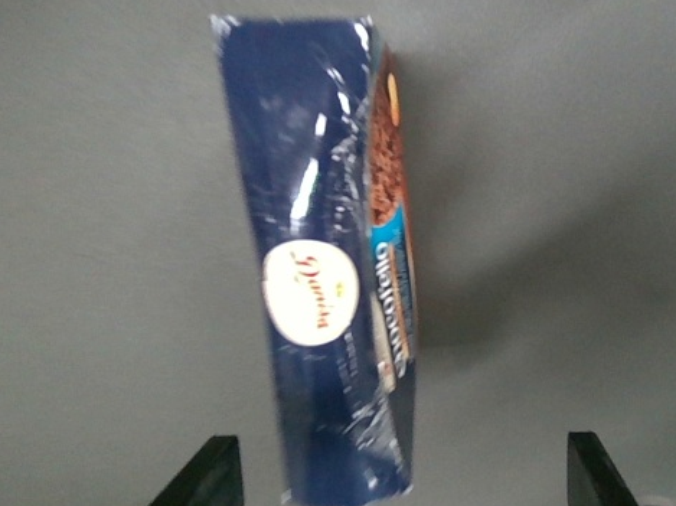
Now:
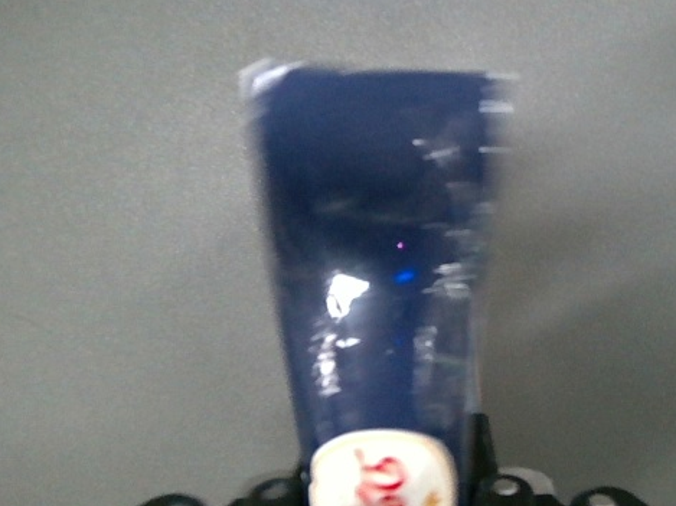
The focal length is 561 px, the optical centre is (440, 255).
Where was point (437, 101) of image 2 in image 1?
moved
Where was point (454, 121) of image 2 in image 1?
moved
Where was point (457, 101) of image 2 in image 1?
moved
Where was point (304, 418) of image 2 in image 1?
on the gripper
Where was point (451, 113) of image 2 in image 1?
moved
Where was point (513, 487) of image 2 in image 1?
on the gripper
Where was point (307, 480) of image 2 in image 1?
on the gripper
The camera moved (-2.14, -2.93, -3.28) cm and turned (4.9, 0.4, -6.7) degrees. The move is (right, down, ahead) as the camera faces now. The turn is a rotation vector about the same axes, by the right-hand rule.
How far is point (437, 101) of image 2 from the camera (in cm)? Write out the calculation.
Same point in image 1: it moved, so can't triangulate
Depth by eye ~ 15.0 cm
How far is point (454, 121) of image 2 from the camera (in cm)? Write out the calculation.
Same point in image 1: it moved, so can't triangulate
Depth by eye ~ 14.8 cm
